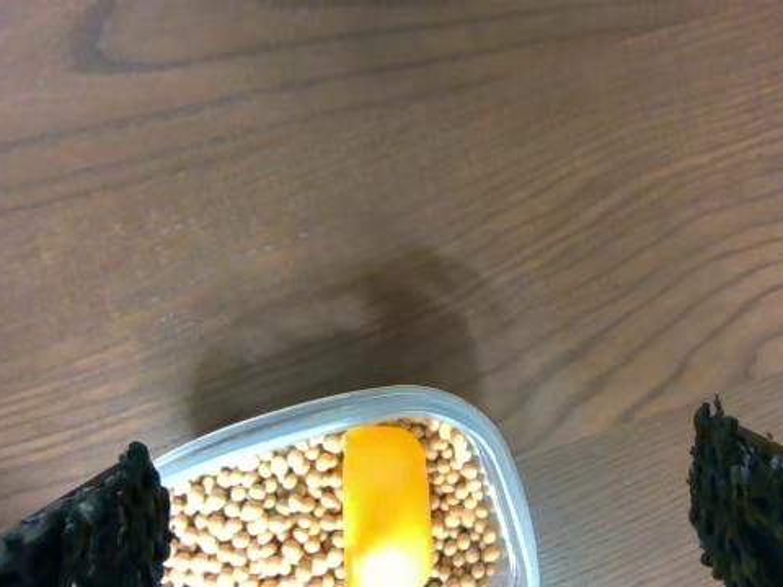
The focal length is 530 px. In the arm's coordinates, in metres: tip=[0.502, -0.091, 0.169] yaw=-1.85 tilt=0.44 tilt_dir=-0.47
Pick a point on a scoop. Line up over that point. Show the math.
Scoop: pixel (385, 499)
Going straight down, the gripper lands at: (383, 381)
Offset right in the image ≈ 0.000 m
Offset up in the image ≈ -0.037 m
Image right, in the arm's axes = (cos(yaw), sin(yaw)) = (cos(-1.85), sin(-1.85)) = (-0.276, -0.961)
Image up, in the arm's axes = (-sin(yaw), cos(yaw)) = (0.961, -0.276)
Move = offset right · image right + offset up · image up = 0.000 · (-0.276, -0.961) + (-0.037) · (0.961, -0.276) = (-0.036, 0.010) m
New position = tip + move = (0.502, -0.091) + (-0.036, 0.010) = (0.466, -0.081) m
Distance to move = √((-0.036)² + 0.010²) = 0.037 m
Already lined up (within 0.02 m)? 0.037 ≥ 0.02, so no
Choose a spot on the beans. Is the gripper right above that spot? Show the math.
Beans: pixel (266, 514)
Going straight down, the gripper lands at: (383, 381)
Offset right in the image ≈ -0.047 m
Offset up in the image ≈ -0.054 m
Image right, in the arm's axes = (cos(yaw), sin(yaw)) = (cos(-1.85), sin(-1.85)) = (-0.276, -0.961)
Image up, in the arm's axes = (-sin(yaw), cos(yaw)) = (0.961, -0.276)
Move = offset right · image right + offset up · image up = -0.047 · (-0.276, -0.961) + (-0.054) · (0.961, -0.276) = (-0.039, 0.060) m
New position = tip + move = (0.502, -0.091) + (-0.039, 0.060) = (0.463, -0.031) m
Distance to move = √((-0.039)² + 0.060²) = 0.072 m
Lined up (within 0.02 m)? 0.072 ≥ 0.02, so no
